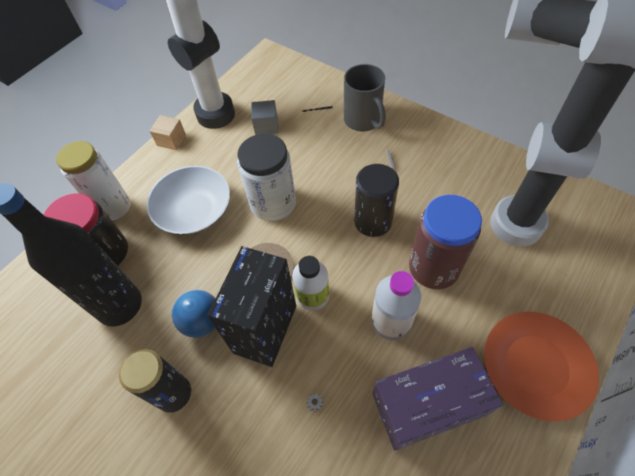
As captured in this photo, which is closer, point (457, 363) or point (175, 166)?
point (457, 363)

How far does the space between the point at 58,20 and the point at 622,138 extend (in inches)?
102.28

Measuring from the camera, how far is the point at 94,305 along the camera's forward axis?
655mm

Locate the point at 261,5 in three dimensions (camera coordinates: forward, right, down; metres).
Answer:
(2.433, -0.295, -1.228)

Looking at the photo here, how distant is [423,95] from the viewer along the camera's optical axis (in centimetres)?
203.9

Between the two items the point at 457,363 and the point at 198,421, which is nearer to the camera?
the point at 457,363

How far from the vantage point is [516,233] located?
742 mm

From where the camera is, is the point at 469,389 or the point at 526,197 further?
the point at 526,197

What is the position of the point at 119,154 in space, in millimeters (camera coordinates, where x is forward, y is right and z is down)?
(1940, -832, -352)

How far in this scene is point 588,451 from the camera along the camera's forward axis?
2.442 feet

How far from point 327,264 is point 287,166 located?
175 mm

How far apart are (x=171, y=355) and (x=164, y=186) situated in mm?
306

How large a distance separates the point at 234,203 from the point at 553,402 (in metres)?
0.592

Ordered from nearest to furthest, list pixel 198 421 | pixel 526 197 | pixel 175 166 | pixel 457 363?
pixel 457 363 → pixel 198 421 → pixel 526 197 → pixel 175 166

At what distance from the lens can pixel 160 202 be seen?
32.48 inches

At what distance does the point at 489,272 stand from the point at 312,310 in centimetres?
29.3

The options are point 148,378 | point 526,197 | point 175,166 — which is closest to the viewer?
point 148,378

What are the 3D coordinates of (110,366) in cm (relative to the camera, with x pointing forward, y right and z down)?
(69.5, -31.1, 19.3)

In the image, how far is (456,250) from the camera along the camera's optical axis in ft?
2.035

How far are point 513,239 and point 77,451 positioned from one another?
723mm

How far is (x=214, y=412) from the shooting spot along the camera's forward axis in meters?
0.654

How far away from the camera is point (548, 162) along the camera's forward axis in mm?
607

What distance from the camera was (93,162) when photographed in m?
0.720
